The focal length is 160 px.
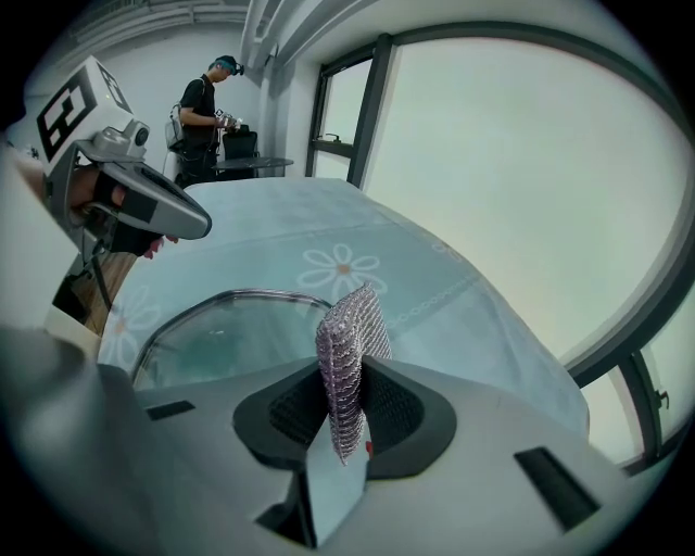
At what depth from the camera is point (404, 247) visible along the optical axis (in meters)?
0.391

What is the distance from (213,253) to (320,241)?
0.212 meters

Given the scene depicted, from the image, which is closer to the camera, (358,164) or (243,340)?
(243,340)

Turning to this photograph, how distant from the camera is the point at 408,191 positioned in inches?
34.21

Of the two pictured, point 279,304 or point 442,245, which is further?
point 442,245

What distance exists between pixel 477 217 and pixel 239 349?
90.4 centimetres

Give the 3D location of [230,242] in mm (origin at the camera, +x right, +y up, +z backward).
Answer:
(-228, 64, -282)

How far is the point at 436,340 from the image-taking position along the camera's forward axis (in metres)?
0.212

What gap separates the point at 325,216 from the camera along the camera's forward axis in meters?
0.431

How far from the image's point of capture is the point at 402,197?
92.0 centimetres

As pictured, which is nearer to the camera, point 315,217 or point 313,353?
point 313,353

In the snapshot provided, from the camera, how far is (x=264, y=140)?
67.91 inches

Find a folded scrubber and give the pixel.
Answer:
[349,345]

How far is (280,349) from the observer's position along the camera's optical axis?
0.168 meters

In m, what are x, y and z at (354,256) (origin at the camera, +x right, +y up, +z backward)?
(0.017, 0.036, -0.320)

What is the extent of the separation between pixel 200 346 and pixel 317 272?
0.196 metres

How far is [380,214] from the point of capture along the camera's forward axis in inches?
20.59

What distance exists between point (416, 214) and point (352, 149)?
0.694m
